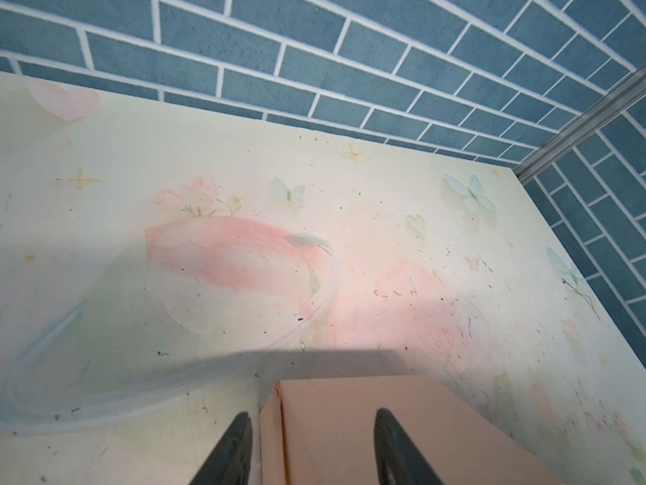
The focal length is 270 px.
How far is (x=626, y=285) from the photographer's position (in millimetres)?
558

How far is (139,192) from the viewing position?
25.1cm

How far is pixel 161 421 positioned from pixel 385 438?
0.175 metres

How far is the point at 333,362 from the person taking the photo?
0.245 metres

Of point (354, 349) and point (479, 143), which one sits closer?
point (354, 349)

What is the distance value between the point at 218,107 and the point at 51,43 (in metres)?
0.156

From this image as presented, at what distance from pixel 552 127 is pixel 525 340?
1.505ft

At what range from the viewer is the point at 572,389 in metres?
0.370

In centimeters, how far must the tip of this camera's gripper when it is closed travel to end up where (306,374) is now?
14.9

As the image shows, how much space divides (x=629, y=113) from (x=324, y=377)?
75.2 cm

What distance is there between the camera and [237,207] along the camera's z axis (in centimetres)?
28.9

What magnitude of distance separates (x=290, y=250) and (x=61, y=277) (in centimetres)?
18.6

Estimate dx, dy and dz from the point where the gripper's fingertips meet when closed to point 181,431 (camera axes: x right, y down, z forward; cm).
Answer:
(-9.3, 6.3, 8.5)

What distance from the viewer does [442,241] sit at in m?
0.413

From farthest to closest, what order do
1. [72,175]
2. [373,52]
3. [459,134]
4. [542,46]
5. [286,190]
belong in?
[459,134] → [542,46] → [373,52] → [286,190] → [72,175]

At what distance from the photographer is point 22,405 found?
149 mm

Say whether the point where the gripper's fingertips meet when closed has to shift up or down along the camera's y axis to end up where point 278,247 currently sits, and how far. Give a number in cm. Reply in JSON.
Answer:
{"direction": "up", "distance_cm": 5.2}

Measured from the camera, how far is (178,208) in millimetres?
260

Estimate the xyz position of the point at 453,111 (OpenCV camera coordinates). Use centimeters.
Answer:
(21.8, -20.2, 48.4)

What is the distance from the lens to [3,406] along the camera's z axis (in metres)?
0.146

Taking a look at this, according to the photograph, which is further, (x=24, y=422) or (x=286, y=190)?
(x=286, y=190)

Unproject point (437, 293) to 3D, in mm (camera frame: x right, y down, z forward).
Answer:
(146, 63, 352)

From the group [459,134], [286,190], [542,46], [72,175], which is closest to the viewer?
[72,175]

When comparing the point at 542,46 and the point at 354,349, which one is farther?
the point at 542,46

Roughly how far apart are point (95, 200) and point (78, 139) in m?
0.068

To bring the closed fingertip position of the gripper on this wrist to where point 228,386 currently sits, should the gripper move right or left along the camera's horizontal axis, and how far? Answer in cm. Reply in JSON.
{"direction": "left", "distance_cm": 6.9}

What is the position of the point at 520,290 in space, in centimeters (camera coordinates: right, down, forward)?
(30.9, 7.3, 43.6)
